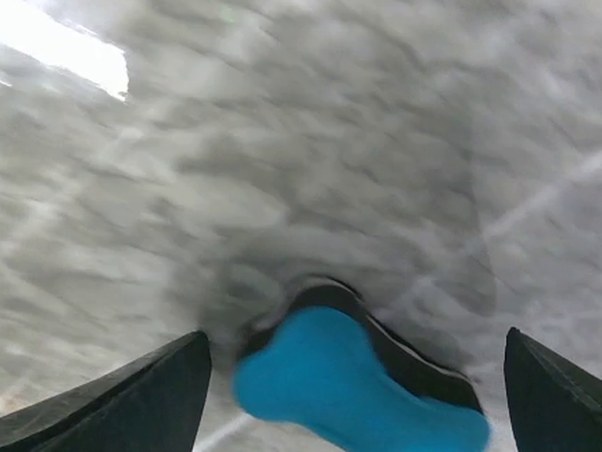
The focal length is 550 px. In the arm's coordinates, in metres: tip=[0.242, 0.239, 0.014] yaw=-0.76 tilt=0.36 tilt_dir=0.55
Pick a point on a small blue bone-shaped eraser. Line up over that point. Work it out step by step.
Small blue bone-shaped eraser: at (323, 369)
Where the gripper would land: (353, 344)
Error right in the image: about -0.008 m
Error up in the image: about 0.004 m
Image right, in the arm's axes = (cos(yaw), sin(yaw)) = (cos(-0.76), sin(-0.76)) = (0.725, -0.689)
Image up, in the arm's axes = (-sin(yaw), cos(yaw)) = (0.689, 0.725)
Move = error right * image right + error up * image up = -0.008 * (0.725, -0.689) + 0.004 * (0.689, 0.725) = (-0.003, 0.008) m
Goal = tip + move = (0.242, 0.239) + (-0.003, 0.008) = (0.239, 0.247) m
Length of the move = sqrt((-0.003)^2 + 0.008^2) = 0.009 m
Already lined up (within 0.02 m)? 0.009 < 0.02, so yes
